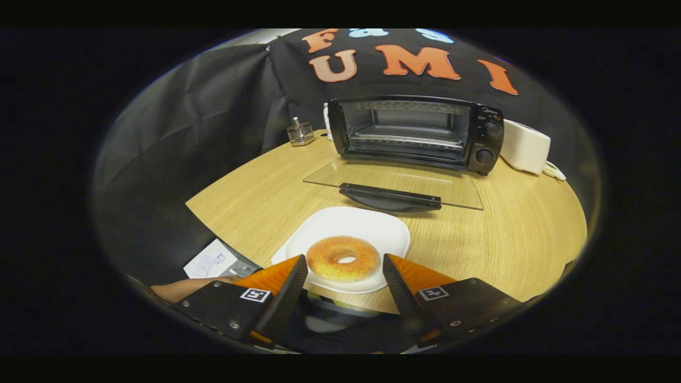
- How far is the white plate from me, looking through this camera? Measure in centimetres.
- 24.1 centimetres
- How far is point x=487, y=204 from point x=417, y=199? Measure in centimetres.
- 15.1 centimetres
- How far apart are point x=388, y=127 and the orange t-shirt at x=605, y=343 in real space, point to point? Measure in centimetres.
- No orange t-shirt in view, so I can't say.
